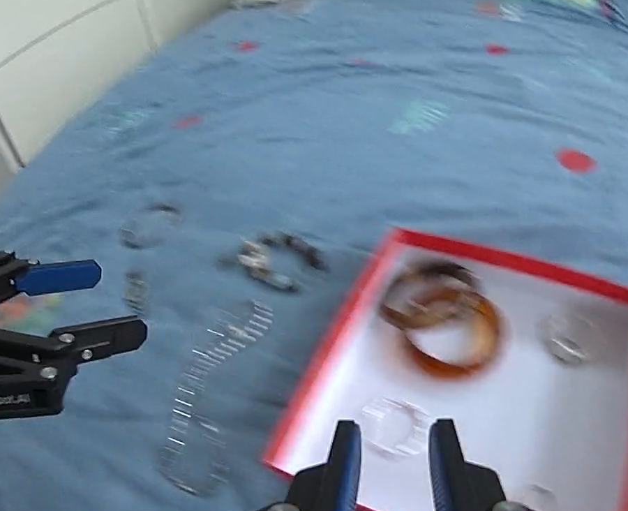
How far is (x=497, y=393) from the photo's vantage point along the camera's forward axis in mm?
257

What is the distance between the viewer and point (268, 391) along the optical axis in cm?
29.0

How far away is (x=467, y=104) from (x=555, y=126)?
0.406 feet

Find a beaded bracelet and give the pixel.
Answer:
(275, 262)

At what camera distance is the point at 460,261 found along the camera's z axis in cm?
32.1

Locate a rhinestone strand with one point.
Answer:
[183, 404]

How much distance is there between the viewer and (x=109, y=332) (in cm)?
19.6

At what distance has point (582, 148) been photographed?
1.435 feet

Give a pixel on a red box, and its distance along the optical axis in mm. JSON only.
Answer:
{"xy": [511, 262], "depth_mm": 297}

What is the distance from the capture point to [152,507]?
0.251 meters

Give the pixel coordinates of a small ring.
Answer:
(539,495)

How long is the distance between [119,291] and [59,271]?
0.576ft

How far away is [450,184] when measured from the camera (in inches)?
16.36

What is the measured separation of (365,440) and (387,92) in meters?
0.497

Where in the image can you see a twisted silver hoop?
(386, 417)

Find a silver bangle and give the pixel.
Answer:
[148, 223]

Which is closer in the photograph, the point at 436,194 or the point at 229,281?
the point at 229,281

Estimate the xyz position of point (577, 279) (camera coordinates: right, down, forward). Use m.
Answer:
(0.191, 0.013, 0.272)

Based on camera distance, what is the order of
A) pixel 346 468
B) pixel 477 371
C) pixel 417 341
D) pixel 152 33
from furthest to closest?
pixel 152 33 → pixel 417 341 → pixel 477 371 → pixel 346 468

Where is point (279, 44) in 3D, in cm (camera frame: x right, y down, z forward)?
(-9.2, -46.4, 86.4)

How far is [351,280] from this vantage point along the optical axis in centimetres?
34.4

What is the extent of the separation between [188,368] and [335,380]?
123 mm

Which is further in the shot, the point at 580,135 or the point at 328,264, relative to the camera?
the point at 580,135
